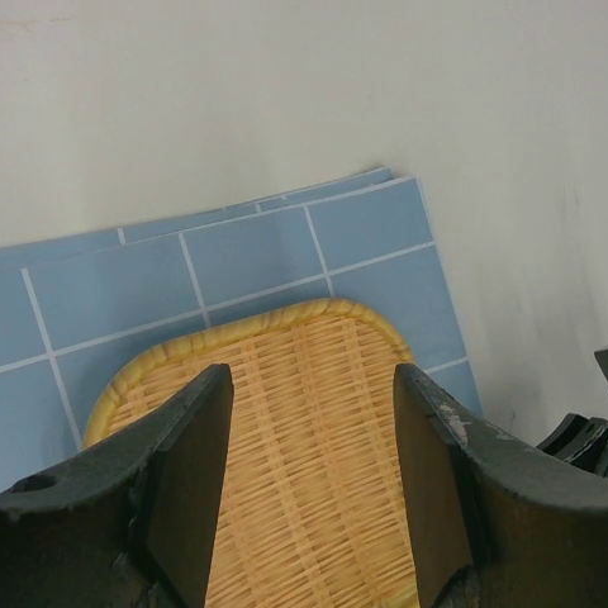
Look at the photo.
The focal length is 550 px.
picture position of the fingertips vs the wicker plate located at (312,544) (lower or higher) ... higher
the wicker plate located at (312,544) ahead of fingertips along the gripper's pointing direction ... 1.4 centimetres
